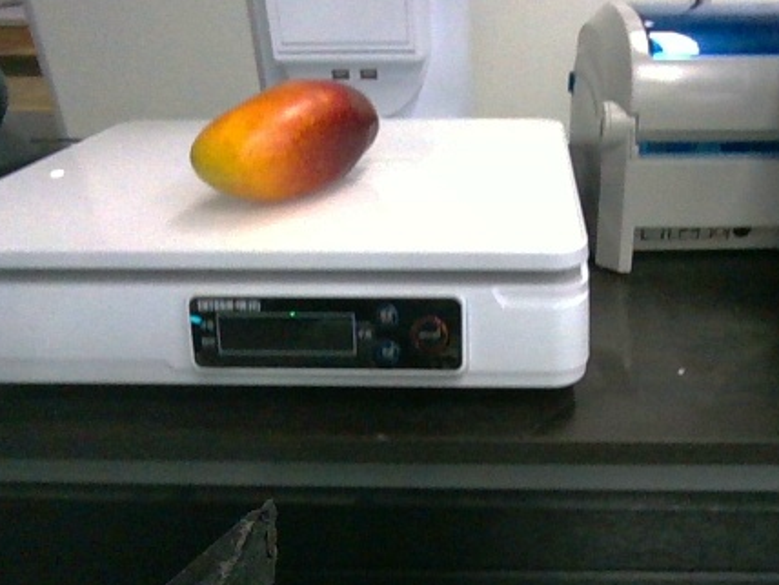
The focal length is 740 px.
- gap between jaw tips and the dark red mango? I need it in inches. Roughly is fine.
- 13 inches
- Give the depth of the white label printer relative to the camera. I need it in inches. Roughly is fine.
- 19 inches
- Camera view: the white label printer left or right of the gripper?
- right
